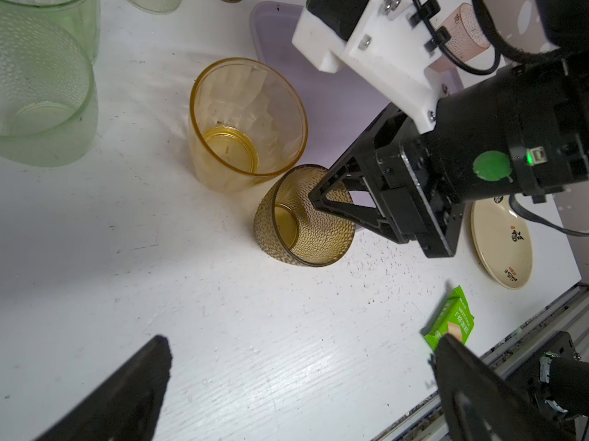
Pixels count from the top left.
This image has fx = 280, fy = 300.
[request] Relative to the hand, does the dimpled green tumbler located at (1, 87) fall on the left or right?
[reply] Left.
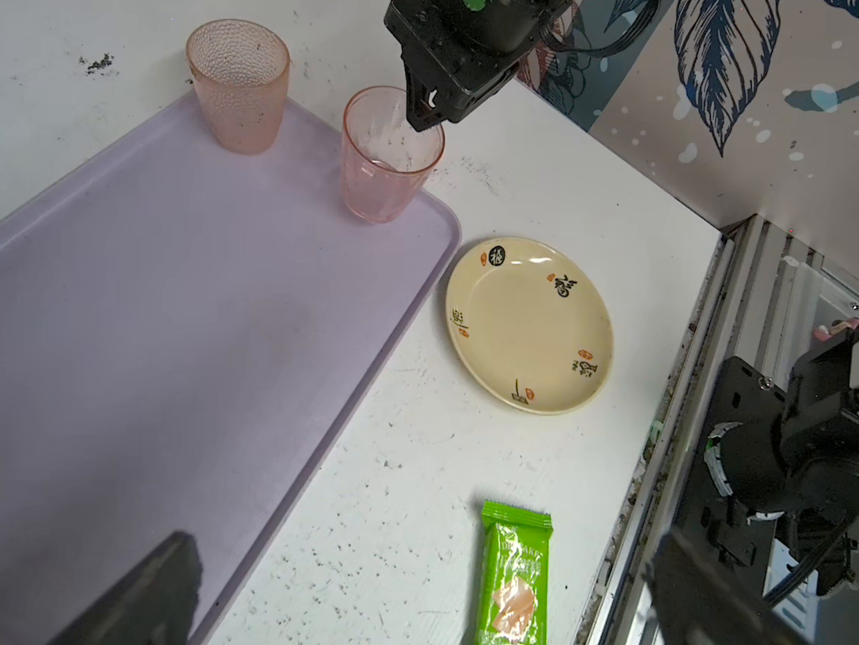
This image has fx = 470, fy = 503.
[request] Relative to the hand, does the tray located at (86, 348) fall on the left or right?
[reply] Left.
